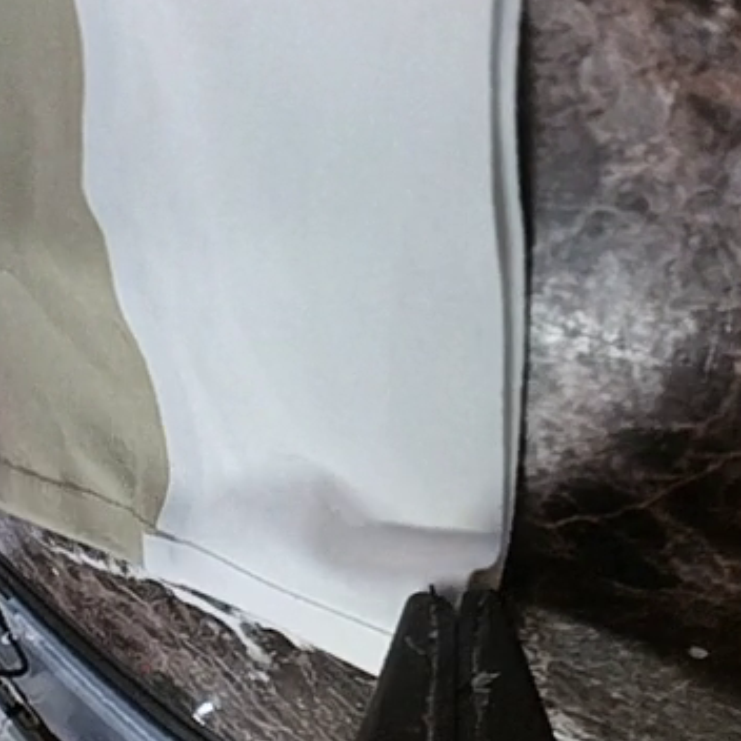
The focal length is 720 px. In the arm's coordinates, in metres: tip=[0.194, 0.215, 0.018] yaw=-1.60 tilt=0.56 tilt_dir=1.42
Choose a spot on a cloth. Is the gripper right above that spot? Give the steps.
Cloth: at (163, 81)
Spot straight below the gripper: (494, 605)
Gap right in the image ≈ -0.052 m
Gap up in the image ≈ 0.076 m
Image right, in the arm's axes = (cos(yaw), sin(yaw)) = (cos(-1.60), sin(-1.60)) = (-0.029, -1.000)
Image up, in the arm's axes = (-sin(yaw), cos(yaw)) = (1.000, -0.029)
Move = gap right · image right + gap up · image up = -0.052 · (-0.029, -1.000) + 0.076 · (1.000, -0.029) = (0.078, 0.050) m
Goal = tip + move = (0.194, 0.215) + (0.078, 0.050) = (0.272, 0.265) m
Length of the move = √(0.078² + 0.050²) = 0.093 m
Lined up (within 0.02 m)? 0.093 ≥ 0.02, so no
